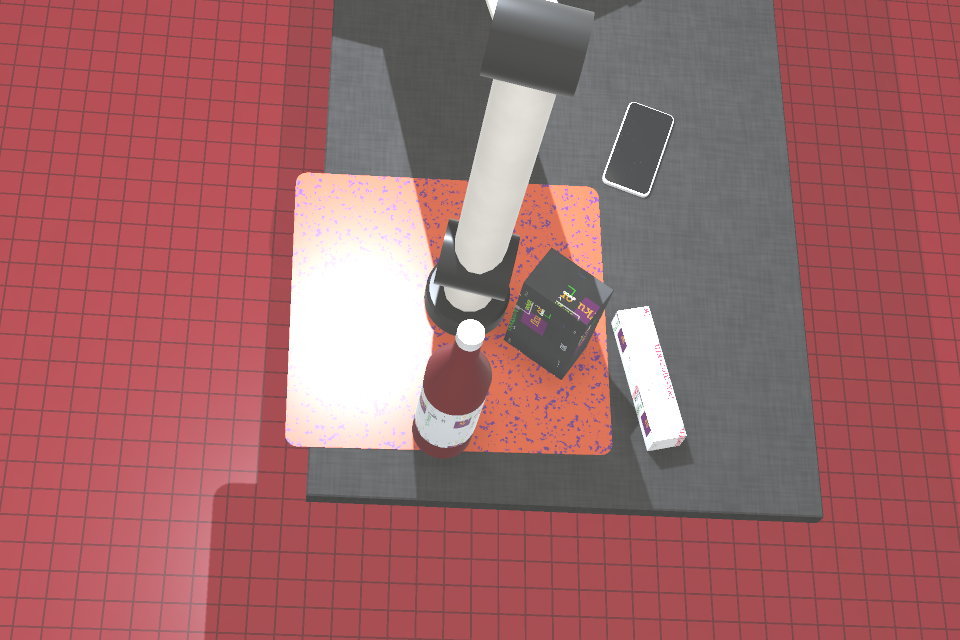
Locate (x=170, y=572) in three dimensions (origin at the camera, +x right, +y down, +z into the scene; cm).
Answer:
(-55.6, 45.4, 263.0)

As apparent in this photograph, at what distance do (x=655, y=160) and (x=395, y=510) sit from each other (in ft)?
3.261

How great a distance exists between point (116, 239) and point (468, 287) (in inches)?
51.85

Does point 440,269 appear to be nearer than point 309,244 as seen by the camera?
Yes

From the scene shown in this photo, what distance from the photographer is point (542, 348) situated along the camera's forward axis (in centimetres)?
184.1

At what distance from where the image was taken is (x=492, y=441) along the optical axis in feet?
6.012

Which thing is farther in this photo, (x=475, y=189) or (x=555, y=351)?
(x=555, y=351)

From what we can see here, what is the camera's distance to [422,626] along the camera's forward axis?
2.647 meters

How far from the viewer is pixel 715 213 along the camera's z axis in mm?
2014

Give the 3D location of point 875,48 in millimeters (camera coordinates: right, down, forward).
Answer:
(899, -617, 3324)

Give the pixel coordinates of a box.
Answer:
(648, 378)

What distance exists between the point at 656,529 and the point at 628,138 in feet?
3.270

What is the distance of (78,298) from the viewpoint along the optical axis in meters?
2.826

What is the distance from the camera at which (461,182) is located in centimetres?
198.2

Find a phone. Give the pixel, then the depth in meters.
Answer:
(638, 149), 2.031 meters

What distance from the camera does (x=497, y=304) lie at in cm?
187.3

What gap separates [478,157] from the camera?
5.081 feet

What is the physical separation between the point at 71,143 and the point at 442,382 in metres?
1.603

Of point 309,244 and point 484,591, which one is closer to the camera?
point 309,244
